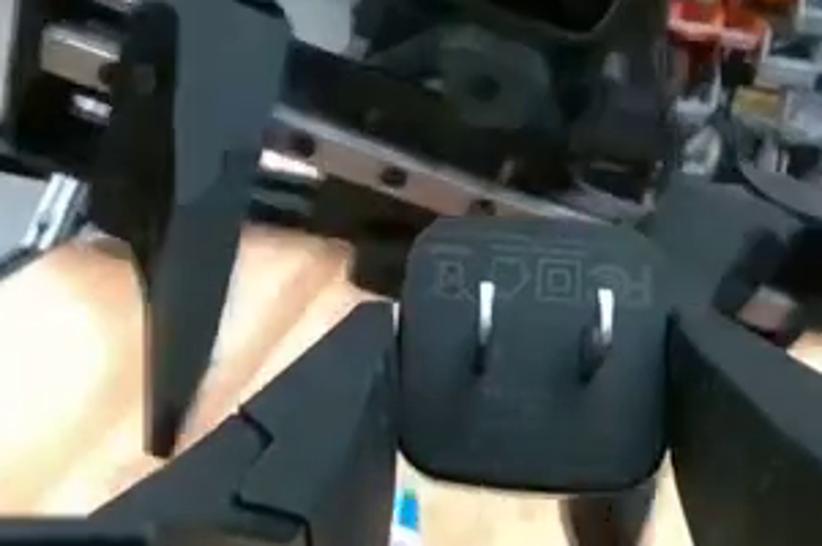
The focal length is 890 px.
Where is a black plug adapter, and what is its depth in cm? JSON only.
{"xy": [533, 386], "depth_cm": 9.7}
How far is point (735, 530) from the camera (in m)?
0.081
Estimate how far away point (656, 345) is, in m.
0.098
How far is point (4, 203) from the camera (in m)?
2.685
